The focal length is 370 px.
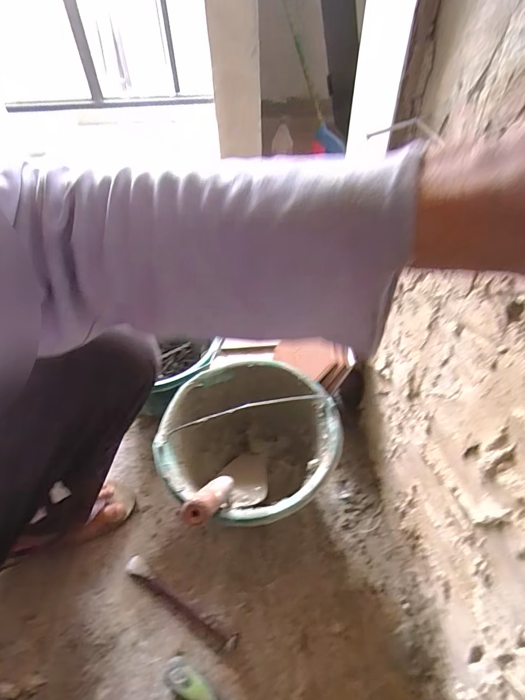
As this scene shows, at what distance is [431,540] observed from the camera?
0.450m

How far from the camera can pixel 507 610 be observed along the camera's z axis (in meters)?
0.310

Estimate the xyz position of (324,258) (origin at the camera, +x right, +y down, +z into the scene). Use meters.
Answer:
(0.030, -0.044, 0.176)

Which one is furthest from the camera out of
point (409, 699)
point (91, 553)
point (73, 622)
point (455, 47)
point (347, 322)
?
point (91, 553)

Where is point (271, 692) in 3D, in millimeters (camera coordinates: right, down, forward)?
(12, 444, 479)

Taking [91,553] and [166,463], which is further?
[91,553]

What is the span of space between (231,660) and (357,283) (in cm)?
56.9

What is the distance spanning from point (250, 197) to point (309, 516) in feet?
1.948

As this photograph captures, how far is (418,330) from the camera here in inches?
17.43

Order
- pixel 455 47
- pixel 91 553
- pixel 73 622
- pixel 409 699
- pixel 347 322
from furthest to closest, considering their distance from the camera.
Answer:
pixel 91 553 > pixel 73 622 > pixel 409 699 > pixel 455 47 > pixel 347 322

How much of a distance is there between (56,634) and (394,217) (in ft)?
2.276

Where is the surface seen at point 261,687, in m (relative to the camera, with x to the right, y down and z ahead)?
(-0.002, 0.442, 0.484)

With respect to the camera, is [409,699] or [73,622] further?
[73,622]

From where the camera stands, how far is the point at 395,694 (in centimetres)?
47.5

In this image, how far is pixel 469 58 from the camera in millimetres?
331

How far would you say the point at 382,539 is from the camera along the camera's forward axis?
0.605m

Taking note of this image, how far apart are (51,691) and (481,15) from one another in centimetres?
88.6

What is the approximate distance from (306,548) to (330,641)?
0.401 feet

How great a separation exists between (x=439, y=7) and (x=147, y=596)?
32.59 inches

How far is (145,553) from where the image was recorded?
1.986 feet

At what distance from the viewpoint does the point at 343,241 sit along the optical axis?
166 millimetres

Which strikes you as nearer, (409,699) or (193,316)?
(193,316)

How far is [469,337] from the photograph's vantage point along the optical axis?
13.43 inches
